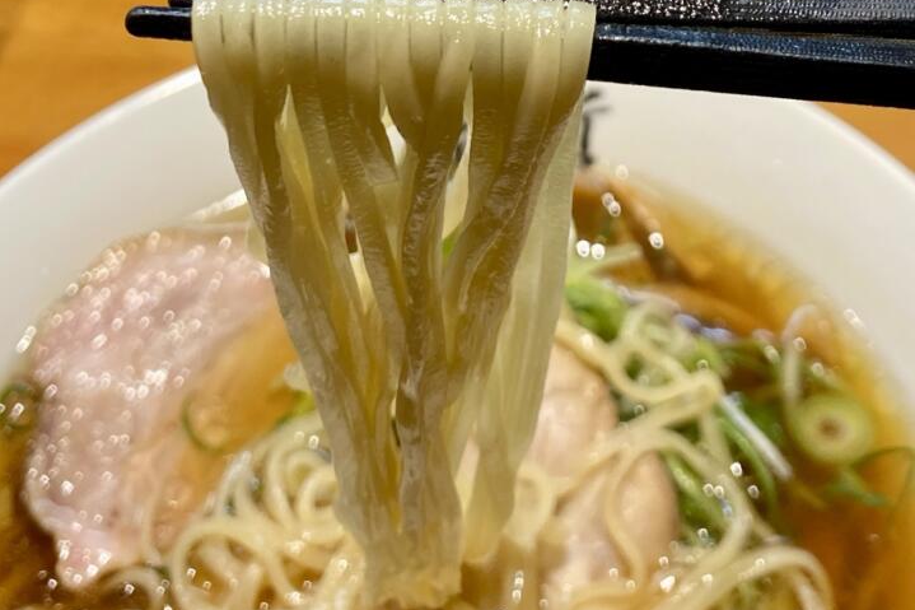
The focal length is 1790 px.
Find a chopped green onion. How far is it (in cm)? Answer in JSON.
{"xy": [831, 428], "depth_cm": 33.9}
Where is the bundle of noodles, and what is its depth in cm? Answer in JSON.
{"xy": [407, 274], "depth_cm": 26.0}
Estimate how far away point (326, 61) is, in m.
0.242
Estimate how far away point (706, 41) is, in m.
0.242
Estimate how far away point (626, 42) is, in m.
0.244
